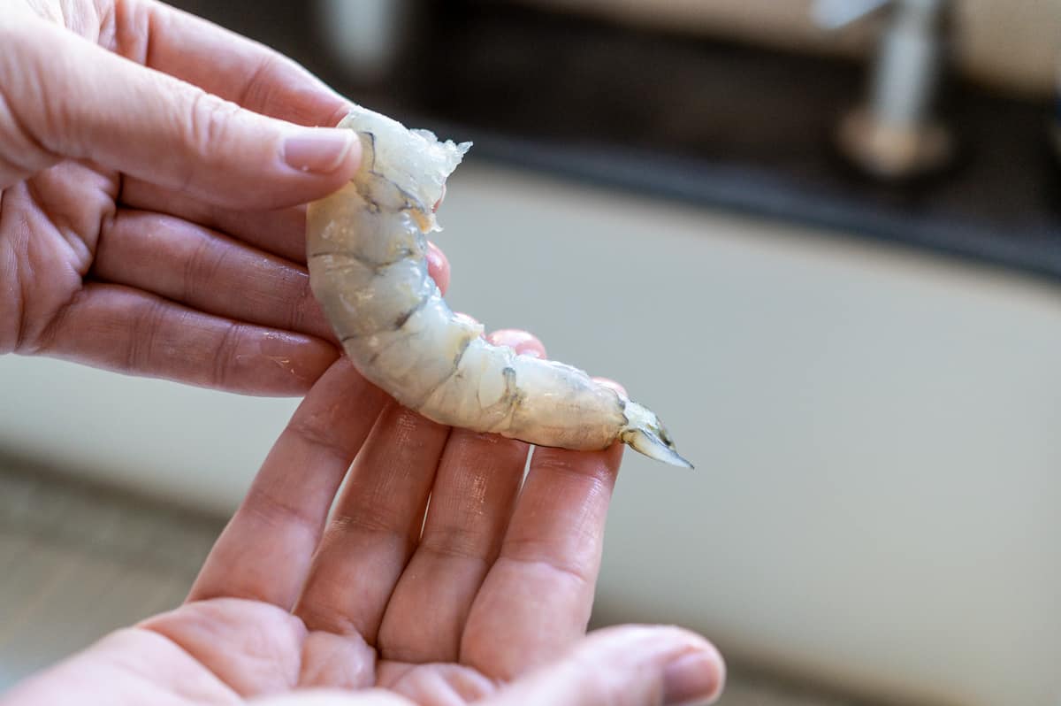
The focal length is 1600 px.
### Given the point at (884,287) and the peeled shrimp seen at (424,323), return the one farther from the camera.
That's the point at (884,287).

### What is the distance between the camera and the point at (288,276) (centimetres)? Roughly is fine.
Close to 38 cm.

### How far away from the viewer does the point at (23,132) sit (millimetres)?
Somewhere near 324 mm.

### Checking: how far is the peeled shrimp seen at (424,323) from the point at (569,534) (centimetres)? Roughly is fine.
About 5 cm, straight-line.

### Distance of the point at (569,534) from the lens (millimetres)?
About 333 mm from the camera.

